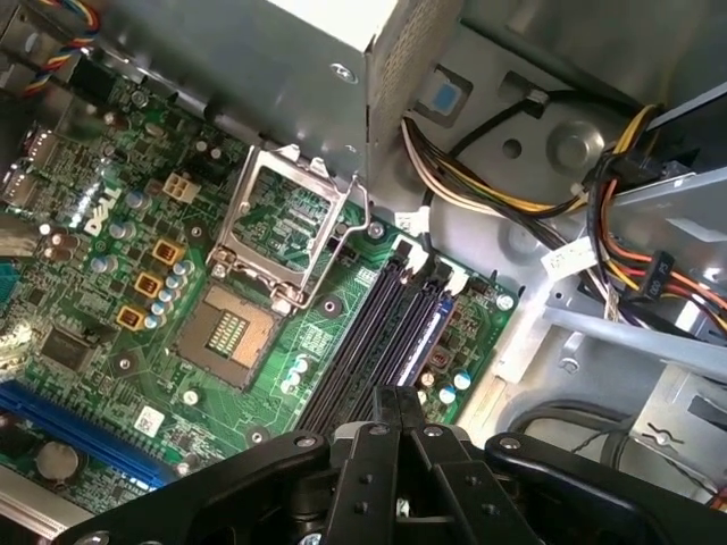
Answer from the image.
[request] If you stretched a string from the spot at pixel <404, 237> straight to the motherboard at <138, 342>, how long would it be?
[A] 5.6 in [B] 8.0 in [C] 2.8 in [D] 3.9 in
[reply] A
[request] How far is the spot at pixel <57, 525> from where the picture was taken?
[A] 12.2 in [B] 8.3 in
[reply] B
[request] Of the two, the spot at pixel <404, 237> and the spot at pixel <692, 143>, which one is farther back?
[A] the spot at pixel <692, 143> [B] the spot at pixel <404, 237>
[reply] B
